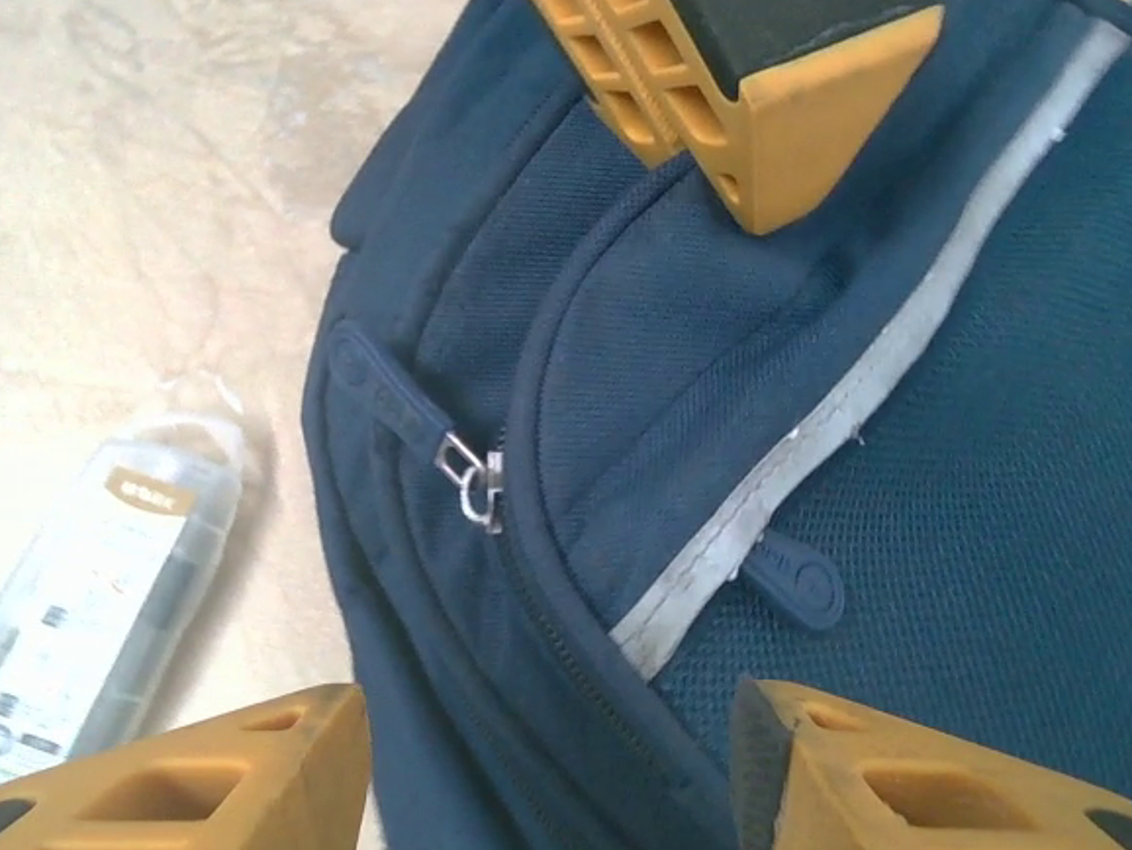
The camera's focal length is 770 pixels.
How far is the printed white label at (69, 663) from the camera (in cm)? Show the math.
Actual size ~ 2.6 cm
Opposite edges: (14, 636), (104, 681)
Size in pixels = sqrt((104 - 14)**2 + (681 - 636)**2) = 101 px
Distance from the camera = focal length * actual size / size in pixels = 770 * 2.6 / 101 = 19.8 cm
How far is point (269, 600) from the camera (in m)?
0.217
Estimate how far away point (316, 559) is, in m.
0.221
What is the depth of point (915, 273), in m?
0.148
